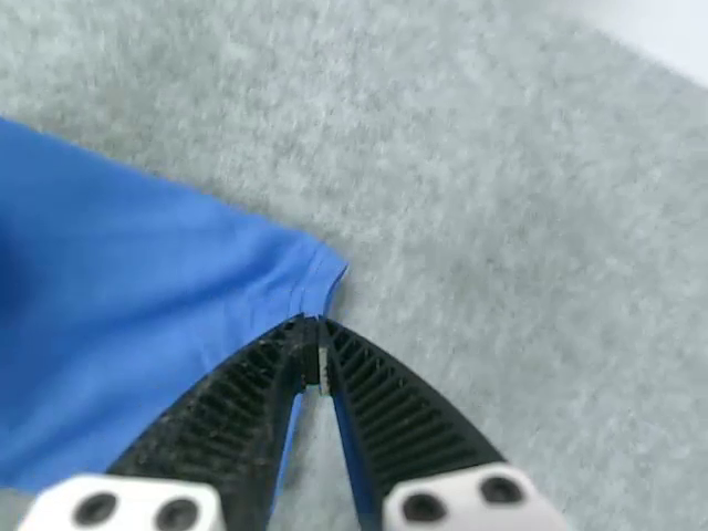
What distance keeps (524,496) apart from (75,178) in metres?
0.231

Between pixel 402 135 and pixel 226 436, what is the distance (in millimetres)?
219

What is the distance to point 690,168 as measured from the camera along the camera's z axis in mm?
323

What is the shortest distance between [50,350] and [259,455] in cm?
18.6

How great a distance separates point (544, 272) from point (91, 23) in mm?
277

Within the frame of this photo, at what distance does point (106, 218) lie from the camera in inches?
9.38

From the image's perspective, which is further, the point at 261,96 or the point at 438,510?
the point at 261,96

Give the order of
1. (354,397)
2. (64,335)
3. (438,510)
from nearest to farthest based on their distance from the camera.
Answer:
(438,510) < (354,397) < (64,335)

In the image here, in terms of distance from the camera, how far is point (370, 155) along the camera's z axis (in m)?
0.274

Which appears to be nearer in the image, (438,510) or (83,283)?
(438,510)

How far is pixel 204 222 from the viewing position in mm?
249

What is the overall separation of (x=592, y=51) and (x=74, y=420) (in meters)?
0.354

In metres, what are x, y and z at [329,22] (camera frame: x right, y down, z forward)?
(-0.010, -0.127, 0.272)

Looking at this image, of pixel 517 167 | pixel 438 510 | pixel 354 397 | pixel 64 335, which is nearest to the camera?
pixel 438 510

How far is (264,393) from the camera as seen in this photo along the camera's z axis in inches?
4.02

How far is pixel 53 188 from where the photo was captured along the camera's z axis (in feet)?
0.761

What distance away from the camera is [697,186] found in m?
0.323

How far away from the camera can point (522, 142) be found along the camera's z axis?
0.974 ft

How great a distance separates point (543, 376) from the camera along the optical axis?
0.294m

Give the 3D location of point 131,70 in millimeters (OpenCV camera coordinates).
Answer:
(-108, -94, 253)

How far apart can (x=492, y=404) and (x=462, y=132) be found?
155mm

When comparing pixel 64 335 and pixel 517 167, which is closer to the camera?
pixel 64 335

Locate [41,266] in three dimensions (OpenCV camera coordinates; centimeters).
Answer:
(-14.0, 0.3, 23.1)
